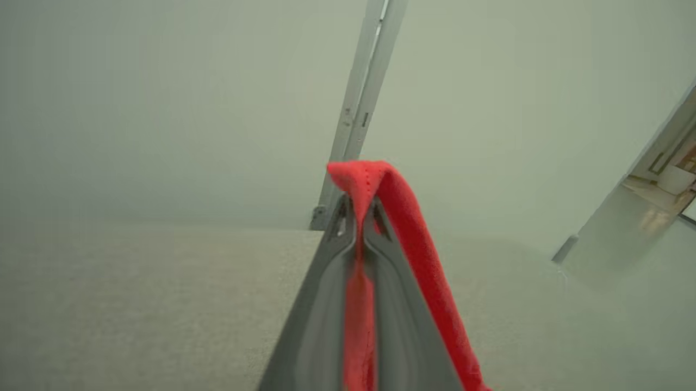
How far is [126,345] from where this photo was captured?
0.21m

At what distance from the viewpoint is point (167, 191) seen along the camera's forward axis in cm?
59.6

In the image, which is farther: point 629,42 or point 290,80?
point 629,42

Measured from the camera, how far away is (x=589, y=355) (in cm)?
35.5

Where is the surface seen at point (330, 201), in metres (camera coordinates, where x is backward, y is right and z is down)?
(-0.704, -0.046, 0.041)

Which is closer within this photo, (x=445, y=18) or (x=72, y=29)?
(x=72, y=29)

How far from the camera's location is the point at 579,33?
0.62m

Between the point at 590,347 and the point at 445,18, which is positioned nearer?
the point at 590,347

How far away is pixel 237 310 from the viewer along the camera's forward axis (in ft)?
0.87

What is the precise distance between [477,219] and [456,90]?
0.45 meters

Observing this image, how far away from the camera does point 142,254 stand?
29.7 centimetres

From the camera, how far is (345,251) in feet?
0.25

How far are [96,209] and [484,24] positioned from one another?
3.140 ft

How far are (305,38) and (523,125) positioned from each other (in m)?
0.62

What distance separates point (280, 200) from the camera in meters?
0.68

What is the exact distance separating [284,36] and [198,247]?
0.41 m

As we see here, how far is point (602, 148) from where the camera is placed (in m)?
0.83

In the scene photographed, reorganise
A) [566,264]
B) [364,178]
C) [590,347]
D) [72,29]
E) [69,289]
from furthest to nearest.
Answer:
[566,264] > [72,29] > [590,347] > [69,289] > [364,178]

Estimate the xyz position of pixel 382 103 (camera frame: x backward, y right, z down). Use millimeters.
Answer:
(-613, 80, -190)

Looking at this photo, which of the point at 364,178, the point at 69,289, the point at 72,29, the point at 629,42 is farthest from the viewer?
the point at 629,42

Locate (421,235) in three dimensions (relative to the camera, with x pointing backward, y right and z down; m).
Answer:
(-0.112, 0.031, 0.021)

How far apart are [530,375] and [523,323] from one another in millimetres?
90

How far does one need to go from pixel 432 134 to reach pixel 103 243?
2.164 ft
